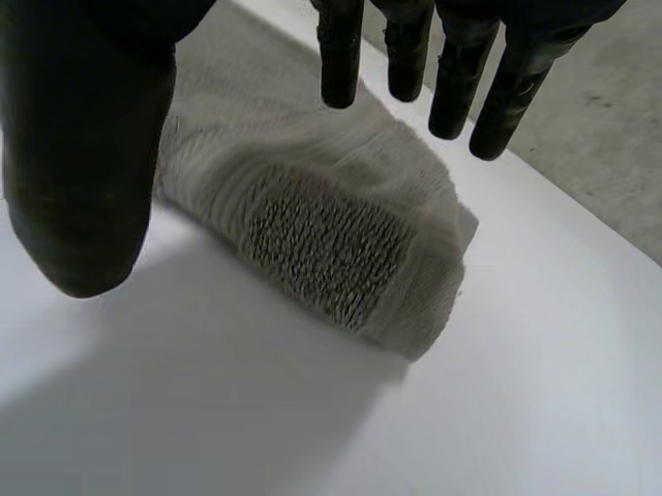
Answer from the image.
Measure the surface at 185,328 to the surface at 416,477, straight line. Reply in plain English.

Looks like 14.7cm.

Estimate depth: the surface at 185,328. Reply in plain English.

Estimated at 21.5cm.

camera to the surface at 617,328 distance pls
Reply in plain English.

Approximately 37.8cm.

